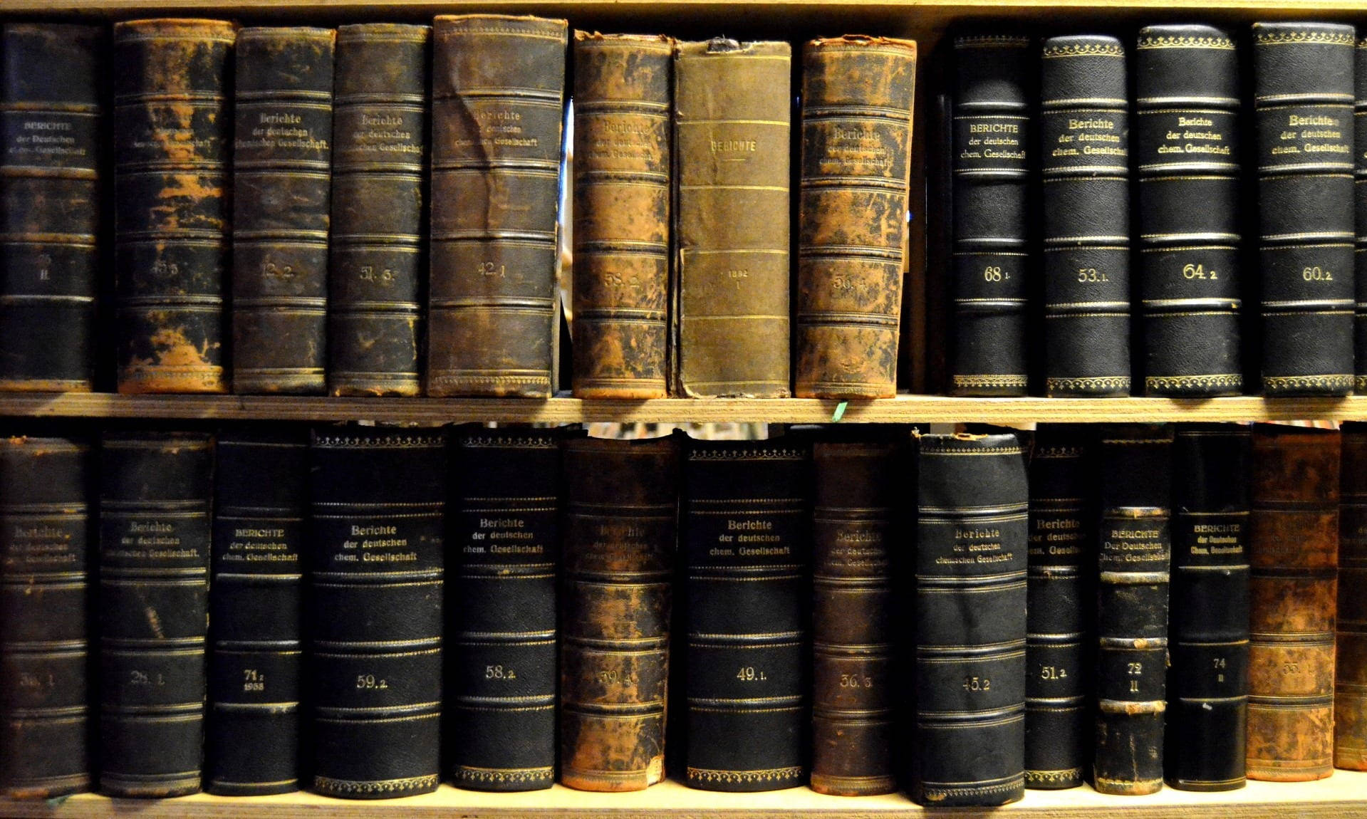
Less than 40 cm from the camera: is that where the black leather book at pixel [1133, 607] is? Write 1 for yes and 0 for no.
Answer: 0
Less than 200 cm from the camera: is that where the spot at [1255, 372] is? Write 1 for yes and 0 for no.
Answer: 1
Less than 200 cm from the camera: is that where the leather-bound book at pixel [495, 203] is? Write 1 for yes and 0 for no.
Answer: 1
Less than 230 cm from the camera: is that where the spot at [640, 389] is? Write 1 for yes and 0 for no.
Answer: 1
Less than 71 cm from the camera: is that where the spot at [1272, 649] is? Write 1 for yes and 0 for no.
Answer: 0
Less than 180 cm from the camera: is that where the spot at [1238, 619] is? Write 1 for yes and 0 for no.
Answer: 1
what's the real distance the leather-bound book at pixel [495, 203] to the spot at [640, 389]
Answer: Estimated: 14.1 cm.
